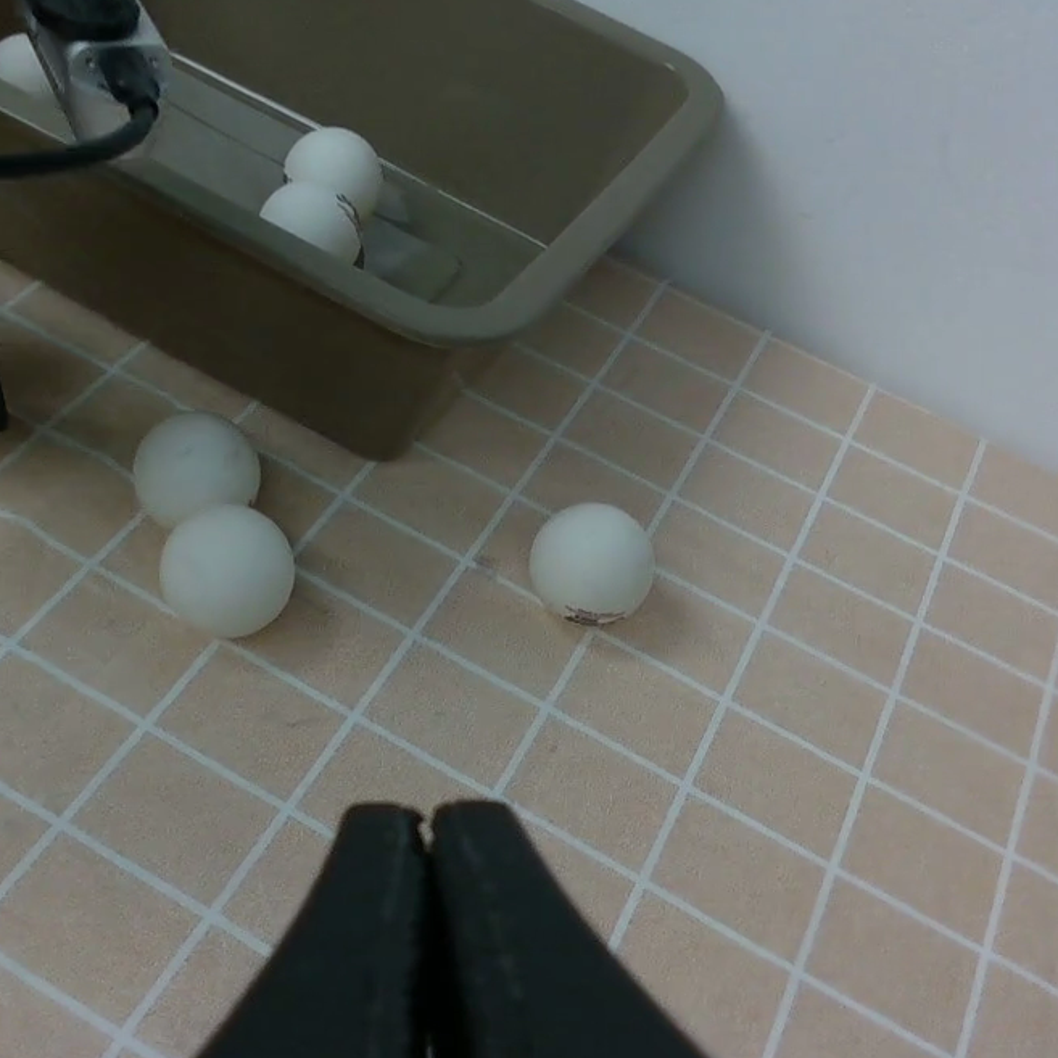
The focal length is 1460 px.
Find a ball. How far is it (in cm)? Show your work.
Pixel: (588, 556)
Opposite edges: (530, 564), (652, 564)
Size in pixels = 652 - 530 = 122 px
Real size ≈ 3.8 cm
Depth = focal length * real size / size in pixels = 1460 * 3.8 / 122 = 45.5 cm
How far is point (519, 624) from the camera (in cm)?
47.4
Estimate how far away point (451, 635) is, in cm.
46.5
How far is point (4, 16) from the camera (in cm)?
60.6
